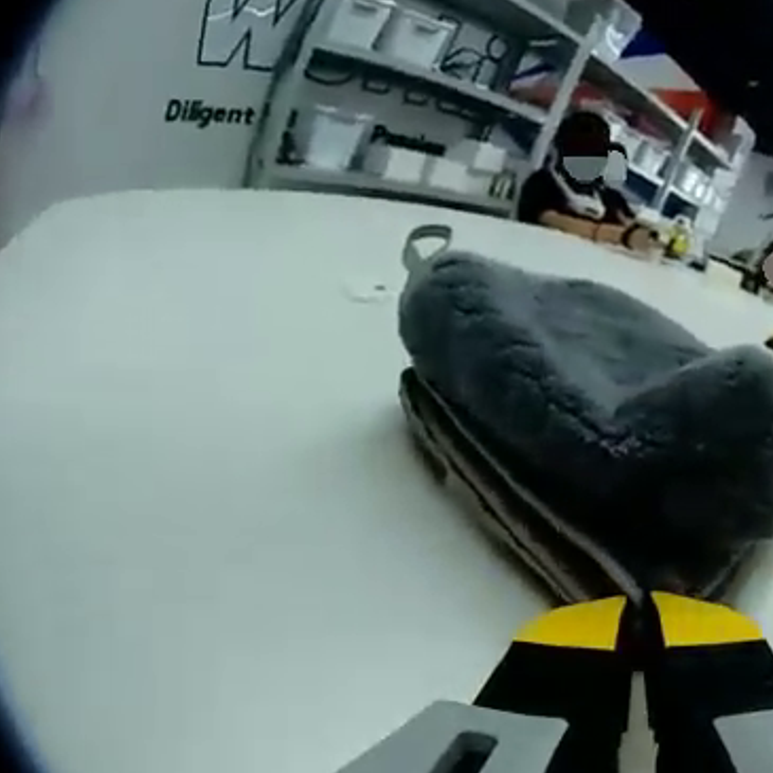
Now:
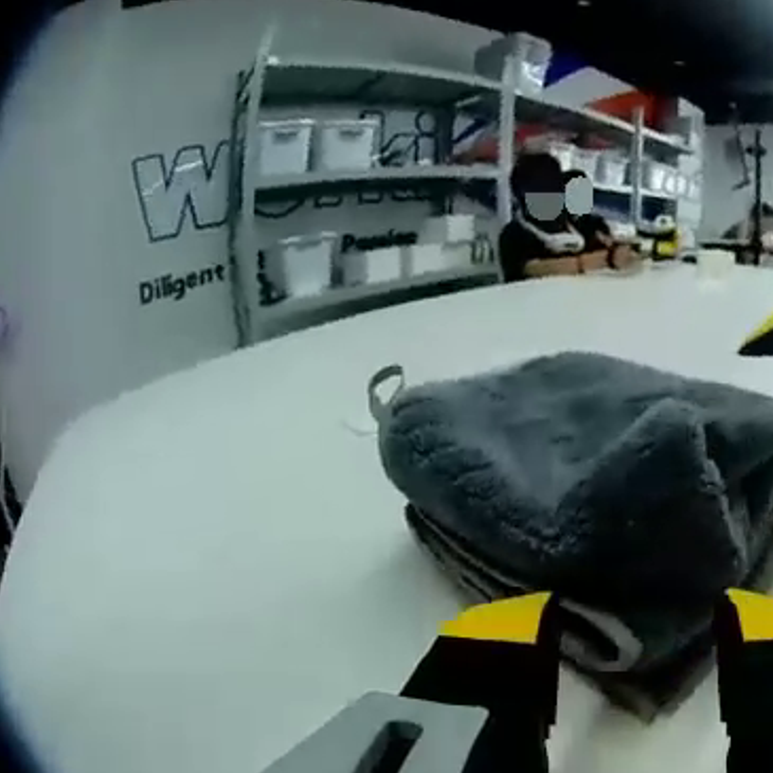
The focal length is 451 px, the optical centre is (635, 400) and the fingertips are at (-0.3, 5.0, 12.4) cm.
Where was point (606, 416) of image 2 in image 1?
[650, 353]
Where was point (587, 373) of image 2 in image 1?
[630, 311]
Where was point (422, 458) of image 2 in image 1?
[463, 316]
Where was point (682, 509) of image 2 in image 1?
[751, 449]
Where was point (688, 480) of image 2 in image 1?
[765, 421]
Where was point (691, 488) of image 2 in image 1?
[765, 430]
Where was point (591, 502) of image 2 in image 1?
[668, 412]
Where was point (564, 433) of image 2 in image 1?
[607, 353]
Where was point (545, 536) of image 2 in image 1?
[604, 433]
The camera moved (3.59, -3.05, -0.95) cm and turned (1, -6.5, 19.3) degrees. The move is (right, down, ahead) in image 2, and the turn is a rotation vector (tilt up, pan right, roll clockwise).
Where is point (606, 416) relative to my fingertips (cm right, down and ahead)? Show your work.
Match in image 1: (650, 353)
Lens distortion: small
Without the rotation = (650, 353) rotated by (-1, 6.5, -19.3) degrees = (685, 350)
Disparity in x = 685 − 606 = 79 px
Pixels from centre = 685 − 635 = 50 px
Depth = (focal length × move right − pixels from centre × move ahead) / disparity = (451 × 3.59 − 50 × (-0.95)) / 79 = (1619.09 − (-47.5)) / 79 = 1666.59 / 79 = 21.1 cm
Right of the camera = (x − centre x) × depth / focal length = (606 − 635) × 21.1 / 451 = -1.4 cm
Down from the camera = (y − centre y) × depth / focal length = (416 − 400) × 21.1 / 451 = 0.7 cm
Offset = (right, down, depth) − fingertips = (-1.4, 0.7, 21.1) − (-0.3, 5.0, 12.4) = (-1.1, -4.3, 8.7) cm
Between the fingers? no
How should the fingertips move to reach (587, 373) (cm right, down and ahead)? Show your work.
Match in image 1: (630, 311)
Lens distortion: small
Without the rotation = (630, 311) rotated by (-1, 6.5, -19.3) degrees = (652, 317)
Disparity in x = 652 − 587 = 65 px
Pixels from centre = 652 − 635 = 17 px
Depth = (focal length × move right − pixels from centre × move ahead) / disparity = (451 × 3.59 − 17 × (-0.95)) / 65 = (1619.09 − (-16.15)) / 65 = 1635.24 / 65 = 25.2 cm
Right of the camera = (x − centre x) × depth / focal length = (587 − 635) × 25.2 / 451 = -2.7 cm
Down from the camera = (y − centre y) × depth / focal length = (373 − 400) × 25.2 / 451 = -1.5 cm
Offset = (right, down, depth) − fingertips = (-2.7, -1.5, 25.2) − (-0.3, 5.0, 12.4) = (-2.4, -6.5, 12.8) cm
Between the fingers? no
